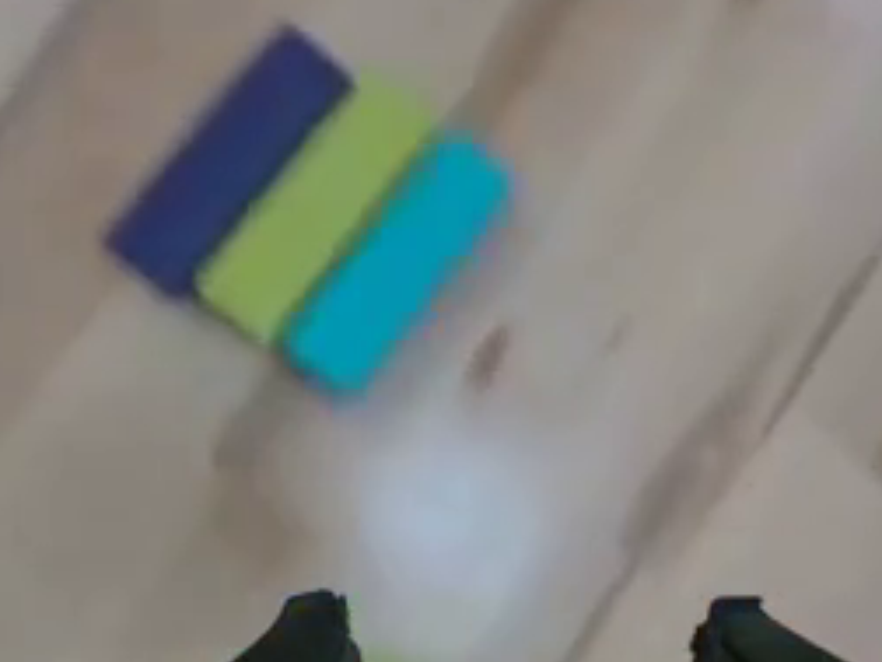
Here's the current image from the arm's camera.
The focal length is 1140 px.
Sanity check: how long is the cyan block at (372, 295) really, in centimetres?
around 7.7 centimetres
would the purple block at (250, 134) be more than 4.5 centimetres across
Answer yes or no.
no
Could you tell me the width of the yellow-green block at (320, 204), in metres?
around 0.024 metres
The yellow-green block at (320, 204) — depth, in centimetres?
around 29.7 centimetres
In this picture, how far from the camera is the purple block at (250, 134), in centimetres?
around 29.3 centimetres
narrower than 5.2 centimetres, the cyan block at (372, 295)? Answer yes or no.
yes
